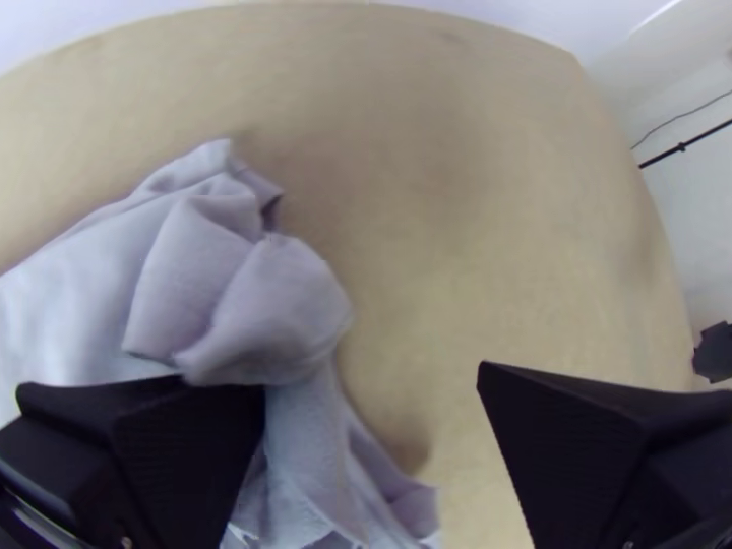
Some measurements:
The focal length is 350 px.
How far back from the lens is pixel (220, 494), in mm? Maybe 66 millimeters.
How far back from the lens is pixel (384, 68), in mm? Maybe 225 millimeters.
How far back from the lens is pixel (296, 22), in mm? Maybe 206 millimeters.
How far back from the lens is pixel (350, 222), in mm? Maybe 186 millimeters.
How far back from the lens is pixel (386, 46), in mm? Maybe 233 millimeters.
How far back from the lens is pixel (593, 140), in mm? Maybe 337 millimeters.
